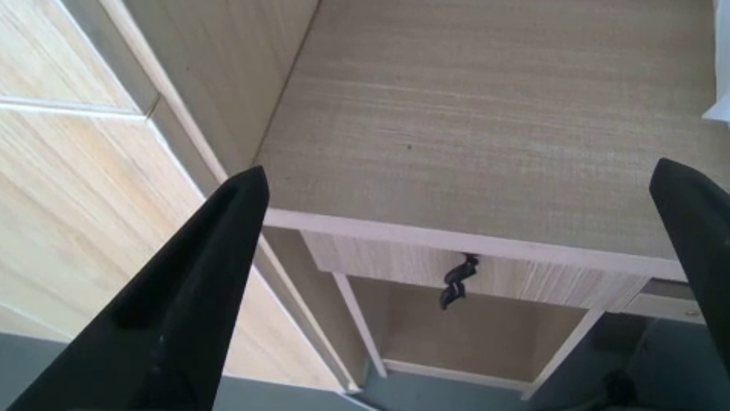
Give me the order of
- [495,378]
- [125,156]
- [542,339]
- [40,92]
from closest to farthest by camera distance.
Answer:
[40,92] < [125,156] < [542,339] < [495,378]

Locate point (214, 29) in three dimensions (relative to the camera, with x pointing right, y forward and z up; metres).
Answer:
(-0.087, 0.297, 0.102)

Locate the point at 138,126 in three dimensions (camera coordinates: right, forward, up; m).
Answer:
(-0.118, 0.270, 0.041)

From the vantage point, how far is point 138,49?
0.244 metres

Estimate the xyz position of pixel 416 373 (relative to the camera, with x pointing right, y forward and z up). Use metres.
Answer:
(0.095, 0.905, -0.308)

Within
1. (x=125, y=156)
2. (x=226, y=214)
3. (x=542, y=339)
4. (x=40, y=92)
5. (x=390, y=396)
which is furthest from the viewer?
(x=390, y=396)

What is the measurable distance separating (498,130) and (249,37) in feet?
0.612

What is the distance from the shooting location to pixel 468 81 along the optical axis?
0.391 metres

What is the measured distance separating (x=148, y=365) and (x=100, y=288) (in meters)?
0.523

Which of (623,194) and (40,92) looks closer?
(40,92)

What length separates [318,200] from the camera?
345 mm

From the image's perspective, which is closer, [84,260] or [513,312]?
[84,260]

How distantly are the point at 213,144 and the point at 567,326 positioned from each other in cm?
44.0

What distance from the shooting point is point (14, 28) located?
0.223m

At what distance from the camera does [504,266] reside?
1.234ft

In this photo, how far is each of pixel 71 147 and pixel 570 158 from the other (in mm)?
319

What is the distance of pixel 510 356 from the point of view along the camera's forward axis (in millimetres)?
801

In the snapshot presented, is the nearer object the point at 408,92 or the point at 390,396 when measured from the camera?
the point at 408,92

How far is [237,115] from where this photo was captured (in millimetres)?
335

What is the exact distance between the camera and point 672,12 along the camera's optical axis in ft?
1.352

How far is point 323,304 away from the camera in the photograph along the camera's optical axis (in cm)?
58.0

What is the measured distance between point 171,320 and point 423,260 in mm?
317

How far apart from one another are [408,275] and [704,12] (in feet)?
1.148
